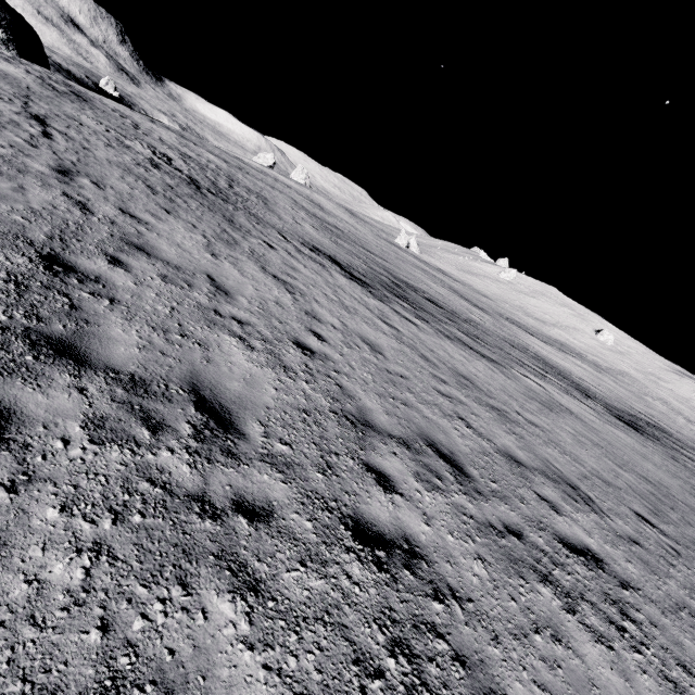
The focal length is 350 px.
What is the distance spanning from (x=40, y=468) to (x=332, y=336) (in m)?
6.35

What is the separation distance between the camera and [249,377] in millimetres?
5215

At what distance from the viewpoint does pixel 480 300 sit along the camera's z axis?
52.2 meters

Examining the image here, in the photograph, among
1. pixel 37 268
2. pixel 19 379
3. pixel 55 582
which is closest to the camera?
pixel 55 582

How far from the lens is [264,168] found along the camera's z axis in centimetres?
6172

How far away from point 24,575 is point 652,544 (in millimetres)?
10471

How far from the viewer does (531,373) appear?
65.2ft

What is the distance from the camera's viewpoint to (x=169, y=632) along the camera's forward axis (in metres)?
2.26

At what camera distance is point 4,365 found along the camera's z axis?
129 inches

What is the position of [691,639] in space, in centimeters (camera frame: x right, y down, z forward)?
(513, 435, 519)

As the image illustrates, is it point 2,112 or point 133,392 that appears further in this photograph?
point 2,112

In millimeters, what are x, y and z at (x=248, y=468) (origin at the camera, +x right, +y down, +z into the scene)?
(-1067, 1300, 3730)

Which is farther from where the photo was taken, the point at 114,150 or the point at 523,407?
the point at 114,150

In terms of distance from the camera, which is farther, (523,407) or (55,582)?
(523,407)

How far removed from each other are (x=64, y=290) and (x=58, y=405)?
7.55 ft

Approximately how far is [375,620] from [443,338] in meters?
13.5

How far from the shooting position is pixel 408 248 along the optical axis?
72562mm

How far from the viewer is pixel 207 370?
191 inches

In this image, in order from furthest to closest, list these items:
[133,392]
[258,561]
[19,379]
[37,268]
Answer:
[37,268] → [133,392] → [19,379] → [258,561]

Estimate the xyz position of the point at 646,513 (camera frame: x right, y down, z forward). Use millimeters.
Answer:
(7802, 4319, 9062)

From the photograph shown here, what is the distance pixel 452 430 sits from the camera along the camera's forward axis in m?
7.34

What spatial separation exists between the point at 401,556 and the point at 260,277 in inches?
309

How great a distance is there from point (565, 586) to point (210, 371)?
5.70m
